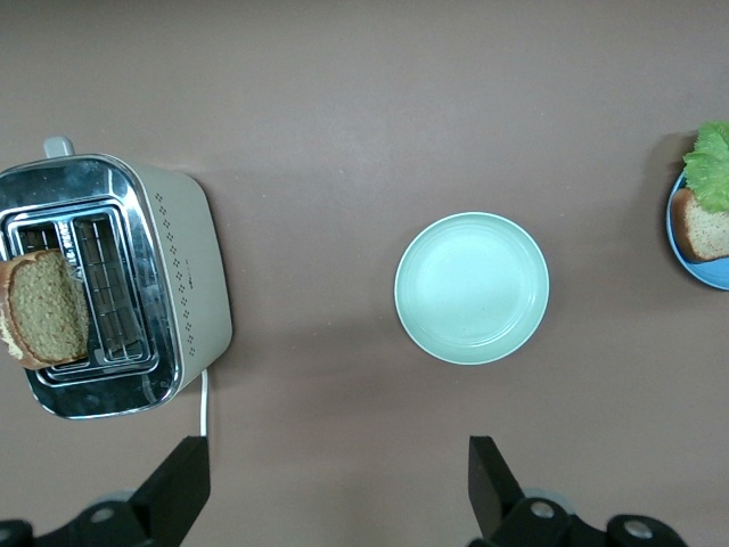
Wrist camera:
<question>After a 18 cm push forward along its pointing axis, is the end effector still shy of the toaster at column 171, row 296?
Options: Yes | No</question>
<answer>Yes</answer>
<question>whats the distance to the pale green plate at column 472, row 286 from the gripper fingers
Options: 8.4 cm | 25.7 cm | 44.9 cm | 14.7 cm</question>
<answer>44.9 cm</answer>
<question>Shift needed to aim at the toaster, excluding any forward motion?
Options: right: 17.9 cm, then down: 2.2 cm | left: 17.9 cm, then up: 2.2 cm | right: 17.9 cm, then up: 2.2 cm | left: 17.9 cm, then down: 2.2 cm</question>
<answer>left: 17.9 cm, then up: 2.2 cm</answer>
